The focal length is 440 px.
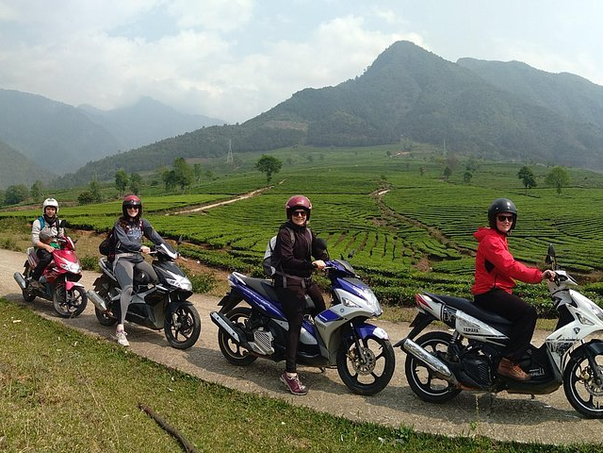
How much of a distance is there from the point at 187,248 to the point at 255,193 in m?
52.9

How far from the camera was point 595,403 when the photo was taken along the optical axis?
473cm

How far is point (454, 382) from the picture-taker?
4.98 metres

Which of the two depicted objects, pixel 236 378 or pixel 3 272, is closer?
pixel 236 378

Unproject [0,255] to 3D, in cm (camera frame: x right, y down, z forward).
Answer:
(-1084, 104, 1578)

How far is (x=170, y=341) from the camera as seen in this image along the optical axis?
22.3ft

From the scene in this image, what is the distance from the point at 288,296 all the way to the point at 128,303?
10.1 feet

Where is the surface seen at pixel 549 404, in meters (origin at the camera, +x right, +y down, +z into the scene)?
(2.89, 2.07, 5.04)

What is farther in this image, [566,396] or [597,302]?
[597,302]

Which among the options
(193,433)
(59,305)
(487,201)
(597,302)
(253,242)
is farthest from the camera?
(487,201)

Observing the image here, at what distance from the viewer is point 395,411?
4963 mm

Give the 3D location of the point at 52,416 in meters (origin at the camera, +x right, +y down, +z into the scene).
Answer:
(-2.16, 1.65, 3.80)

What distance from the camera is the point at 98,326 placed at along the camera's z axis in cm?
781

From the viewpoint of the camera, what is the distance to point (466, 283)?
595 inches

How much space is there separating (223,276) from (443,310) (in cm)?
1135

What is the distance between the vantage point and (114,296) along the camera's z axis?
24.3ft

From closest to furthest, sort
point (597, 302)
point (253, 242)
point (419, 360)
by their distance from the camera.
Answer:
point (419, 360) < point (597, 302) < point (253, 242)

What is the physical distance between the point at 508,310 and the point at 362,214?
4329cm

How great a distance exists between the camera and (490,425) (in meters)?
4.62

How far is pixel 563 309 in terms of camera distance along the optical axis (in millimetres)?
4830

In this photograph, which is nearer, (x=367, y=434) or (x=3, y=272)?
(x=367, y=434)

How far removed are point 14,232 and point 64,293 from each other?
19063 millimetres

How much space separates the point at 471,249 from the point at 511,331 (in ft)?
85.5
